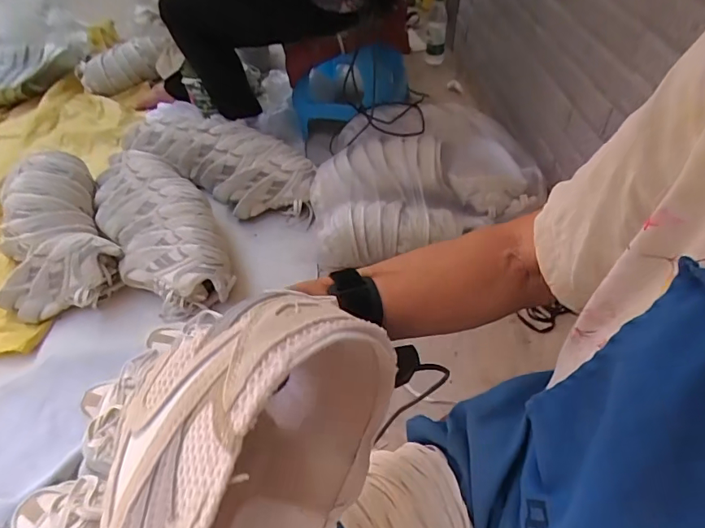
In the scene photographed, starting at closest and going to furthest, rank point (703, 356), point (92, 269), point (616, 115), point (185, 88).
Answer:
point (703, 356)
point (616, 115)
point (92, 269)
point (185, 88)

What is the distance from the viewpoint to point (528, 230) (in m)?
0.363

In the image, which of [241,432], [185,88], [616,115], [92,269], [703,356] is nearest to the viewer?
[241,432]

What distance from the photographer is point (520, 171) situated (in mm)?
1111

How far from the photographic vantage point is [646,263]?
243 mm

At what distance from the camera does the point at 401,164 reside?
1.089 metres

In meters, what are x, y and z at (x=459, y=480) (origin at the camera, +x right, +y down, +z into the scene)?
(0.083, 0.167, 0.367)

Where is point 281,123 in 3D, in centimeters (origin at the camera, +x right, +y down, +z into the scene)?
(-20.1, -40.4, 140.6)

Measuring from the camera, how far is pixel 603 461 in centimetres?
24.5

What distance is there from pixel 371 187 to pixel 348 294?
2.626 feet

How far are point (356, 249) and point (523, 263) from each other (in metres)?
0.656

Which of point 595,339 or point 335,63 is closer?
point 595,339

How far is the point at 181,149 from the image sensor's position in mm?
1255

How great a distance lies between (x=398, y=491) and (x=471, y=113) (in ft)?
3.565

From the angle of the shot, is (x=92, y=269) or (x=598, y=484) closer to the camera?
(x=598, y=484)

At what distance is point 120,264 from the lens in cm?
103.4

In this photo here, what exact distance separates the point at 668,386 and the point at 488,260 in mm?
170

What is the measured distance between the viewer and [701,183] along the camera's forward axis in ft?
0.692

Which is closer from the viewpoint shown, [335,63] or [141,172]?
[141,172]

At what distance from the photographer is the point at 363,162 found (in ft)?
3.635

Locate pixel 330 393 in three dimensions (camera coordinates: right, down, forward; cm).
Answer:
(-1.2, 7.6, 28.6)

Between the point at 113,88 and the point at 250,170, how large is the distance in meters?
0.821

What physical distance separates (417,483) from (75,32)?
220.9 cm
